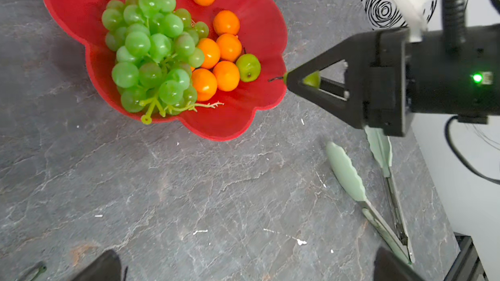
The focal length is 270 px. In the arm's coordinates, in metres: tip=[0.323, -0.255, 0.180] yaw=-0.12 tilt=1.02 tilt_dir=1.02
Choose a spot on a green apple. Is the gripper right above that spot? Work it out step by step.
Green apple: at (249, 67)
Going straight down, the gripper lands at: (126, 249)
Offset right in the image ~ 0.097 m
Offset up in the image ~ 0.177 m
Image right, in the arm's axes = (cos(yaw), sin(yaw)) = (cos(-0.12), sin(-0.12)) = (0.993, -0.120)
Image up, in the arm's axes = (-sin(yaw), cos(yaw)) = (0.120, 0.993)
Move = offset right * image right + offset up * image up = 0.097 * (0.993, -0.120) + 0.177 * (0.120, 0.993) = (0.118, 0.164) m
Goal = tip + move = (0.323, -0.255) + (0.118, 0.164) = (0.441, -0.091) m
Distance to move = sqrt(0.118**2 + 0.164**2) = 0.202 m
Lined up (within 0.02 m)? 0.202 >= 0.02, so no
